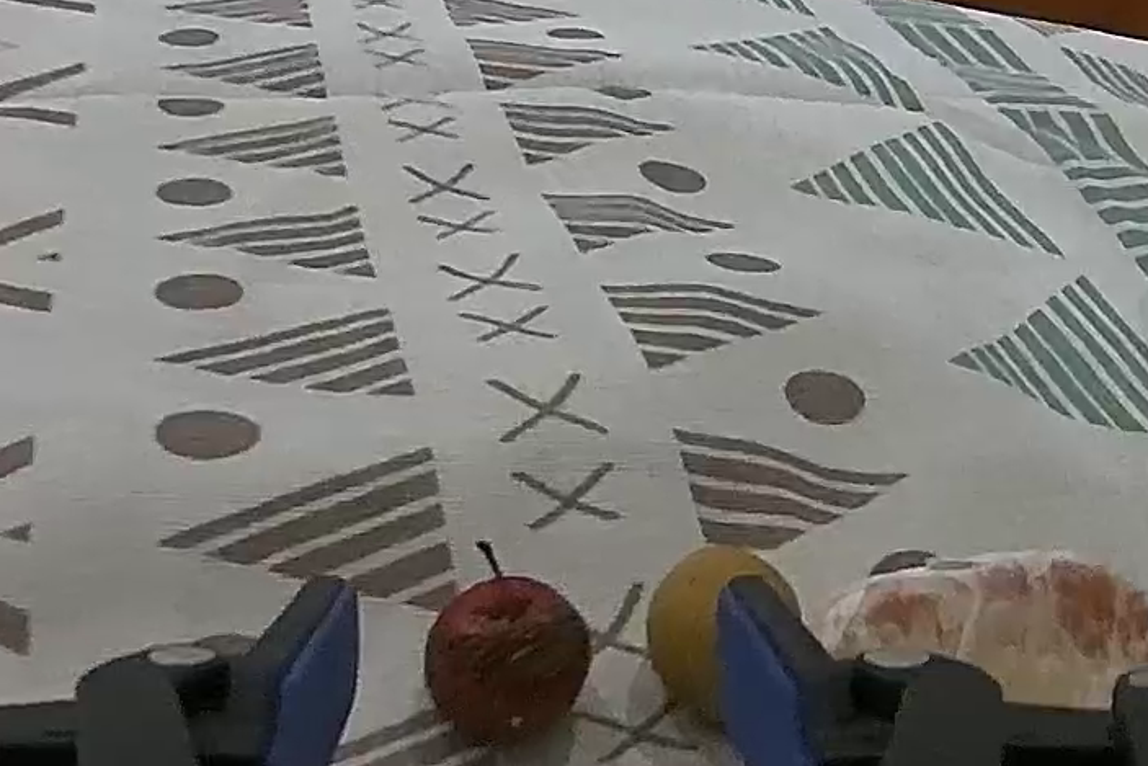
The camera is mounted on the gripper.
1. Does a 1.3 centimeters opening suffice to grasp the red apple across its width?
No.
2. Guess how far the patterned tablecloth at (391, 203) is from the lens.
29.9 centimeters.
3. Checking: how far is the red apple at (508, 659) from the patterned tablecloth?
15.0 centimeters.
